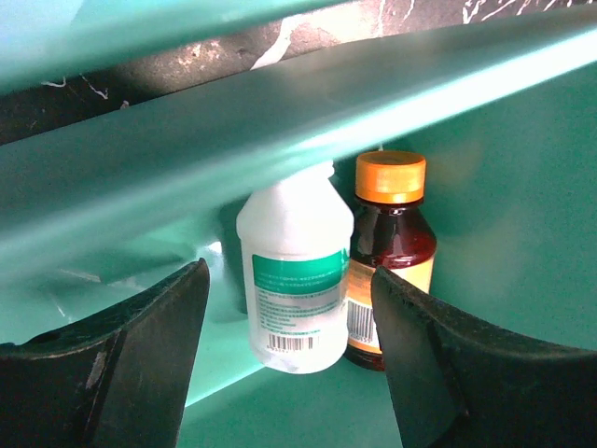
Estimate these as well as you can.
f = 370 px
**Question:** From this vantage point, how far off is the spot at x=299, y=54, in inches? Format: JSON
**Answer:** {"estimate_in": 5.8}

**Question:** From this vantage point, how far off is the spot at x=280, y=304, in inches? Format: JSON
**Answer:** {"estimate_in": 5.4}

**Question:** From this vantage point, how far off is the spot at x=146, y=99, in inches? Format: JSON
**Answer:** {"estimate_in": 5.2}

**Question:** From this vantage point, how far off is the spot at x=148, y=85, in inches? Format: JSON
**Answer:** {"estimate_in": 5.2}

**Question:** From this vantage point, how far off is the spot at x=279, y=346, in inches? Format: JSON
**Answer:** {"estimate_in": 5.6}

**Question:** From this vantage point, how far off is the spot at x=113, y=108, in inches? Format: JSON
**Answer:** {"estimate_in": 5.1}

